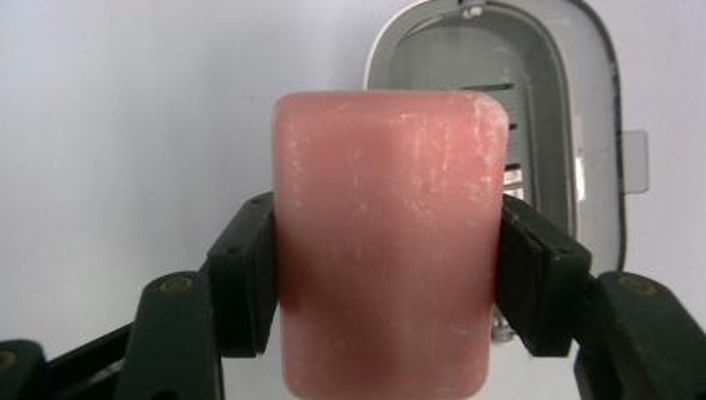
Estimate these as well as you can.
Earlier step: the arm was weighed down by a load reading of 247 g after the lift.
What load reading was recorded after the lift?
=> 247 g
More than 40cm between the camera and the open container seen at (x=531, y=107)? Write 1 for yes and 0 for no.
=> 0
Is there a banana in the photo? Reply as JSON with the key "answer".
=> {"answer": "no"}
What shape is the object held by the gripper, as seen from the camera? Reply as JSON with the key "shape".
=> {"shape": "rectangle with rounded corners"}
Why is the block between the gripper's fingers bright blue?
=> The block isn't blue; it is pink.
